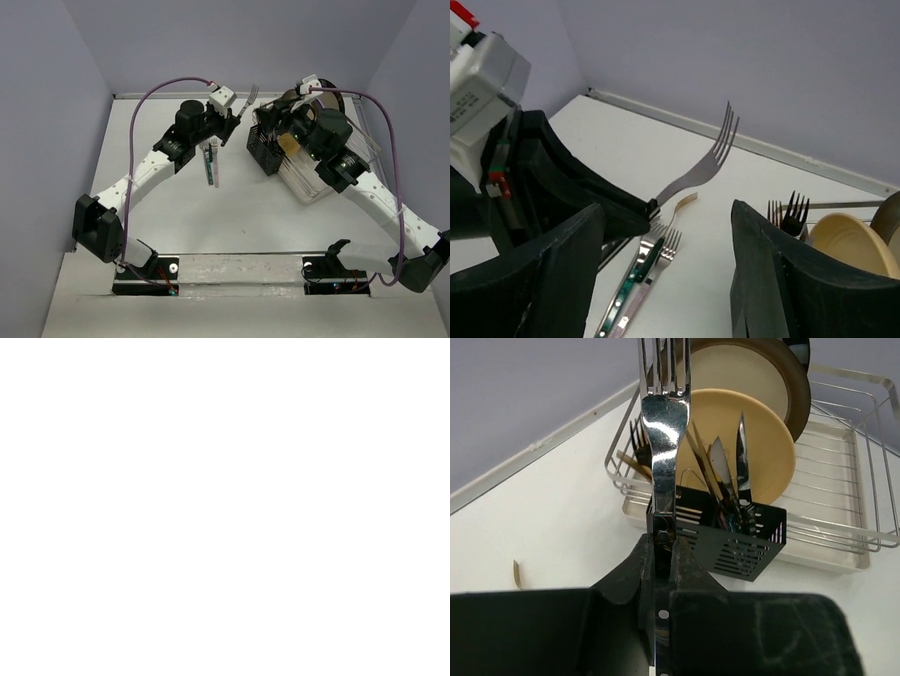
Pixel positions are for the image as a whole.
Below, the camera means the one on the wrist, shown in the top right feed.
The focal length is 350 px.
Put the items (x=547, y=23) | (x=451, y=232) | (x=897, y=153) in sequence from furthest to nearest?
1. (x=547, y=23)
2. (x=897, y=153)
3. (x=451, y=232)

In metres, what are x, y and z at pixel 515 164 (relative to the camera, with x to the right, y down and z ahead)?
(-0.090, -0.003, 0.195)

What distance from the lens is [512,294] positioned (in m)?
0.070

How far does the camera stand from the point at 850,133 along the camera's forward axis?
23.72 inches

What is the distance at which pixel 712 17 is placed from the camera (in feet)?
1.938

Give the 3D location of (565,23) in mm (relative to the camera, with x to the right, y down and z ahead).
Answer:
(-265, -350, 828)

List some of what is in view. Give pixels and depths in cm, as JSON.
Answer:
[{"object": "gold fork", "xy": [682, 202], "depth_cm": 63.6}, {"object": "green-handled fork", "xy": [627, 284], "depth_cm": 53.6}, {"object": "pinkish-handled fork", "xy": [635, 304], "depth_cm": 51.9}]

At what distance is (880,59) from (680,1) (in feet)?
1.121

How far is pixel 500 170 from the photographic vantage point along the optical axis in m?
0.185

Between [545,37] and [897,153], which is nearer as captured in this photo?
[897,153]

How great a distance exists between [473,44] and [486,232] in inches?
4.51

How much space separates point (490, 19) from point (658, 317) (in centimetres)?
64.7

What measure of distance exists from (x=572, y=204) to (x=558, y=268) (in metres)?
0.133

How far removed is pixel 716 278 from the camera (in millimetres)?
535

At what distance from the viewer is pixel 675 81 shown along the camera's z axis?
756 mm

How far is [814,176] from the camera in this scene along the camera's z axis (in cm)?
64.3

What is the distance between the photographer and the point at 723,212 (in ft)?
2.019
